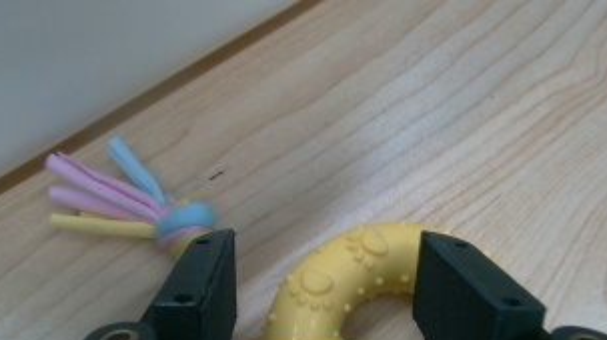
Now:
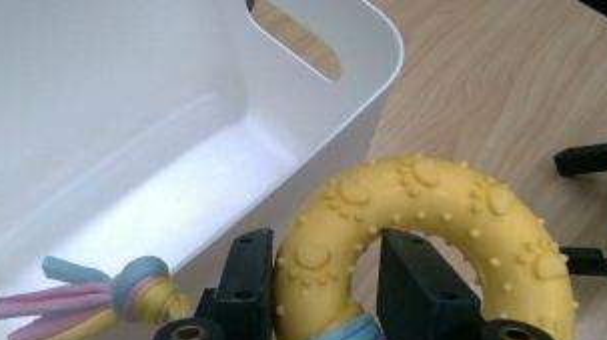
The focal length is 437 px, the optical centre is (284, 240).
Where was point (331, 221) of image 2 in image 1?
moved
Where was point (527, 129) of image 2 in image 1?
out of view
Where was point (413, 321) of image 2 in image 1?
on the gripper
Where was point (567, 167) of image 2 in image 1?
out of view
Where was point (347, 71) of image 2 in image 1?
out of view
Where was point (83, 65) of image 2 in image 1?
out of view
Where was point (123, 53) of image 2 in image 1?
out of view
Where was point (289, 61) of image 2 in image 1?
out of view
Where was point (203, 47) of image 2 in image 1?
out of view
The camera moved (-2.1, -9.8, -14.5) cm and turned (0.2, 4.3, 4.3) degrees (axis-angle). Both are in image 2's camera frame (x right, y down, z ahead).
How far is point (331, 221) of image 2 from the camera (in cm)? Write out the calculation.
Same point in image 1: it moved, so can't triangulate
Depth by eye ~ 9.5 cm
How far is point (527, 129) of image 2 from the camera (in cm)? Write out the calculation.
Same point in image 1: out of view, so can't triangulate
Depth by eye ~ 36.3 cm
